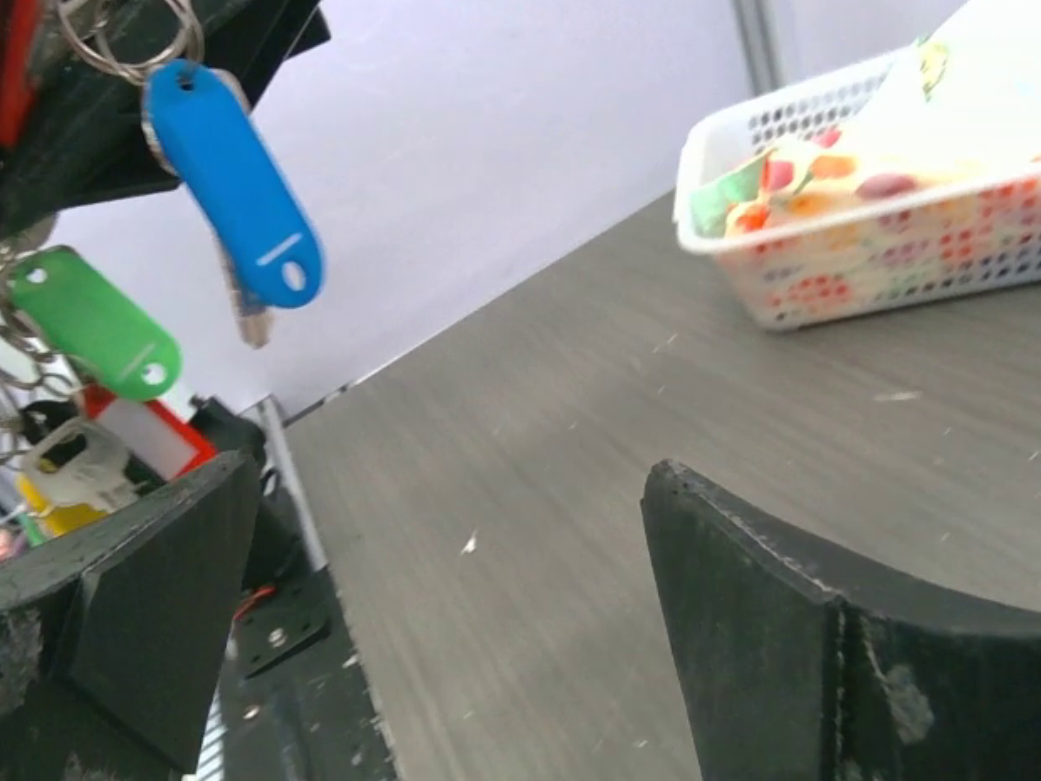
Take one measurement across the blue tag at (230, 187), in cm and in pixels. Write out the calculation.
Real size ~ 1.4 cm
Edges: (198, 205), (273, 164)
Apparent size = sqrt((273 - 198)**2 + (205 - 164)**2) = 85 px
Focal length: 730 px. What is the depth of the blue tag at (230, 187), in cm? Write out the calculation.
Distance = focal length * real size / apparent size = 730 * 1.4 / 85 = 12.0 cm
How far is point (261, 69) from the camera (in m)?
0.21
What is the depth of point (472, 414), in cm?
64.0
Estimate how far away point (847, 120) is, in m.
0.62
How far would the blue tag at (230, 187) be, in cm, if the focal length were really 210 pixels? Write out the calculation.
Distance = focal length * real size / apparent size = 210 * 1.4 / 85 = 3.5 cm
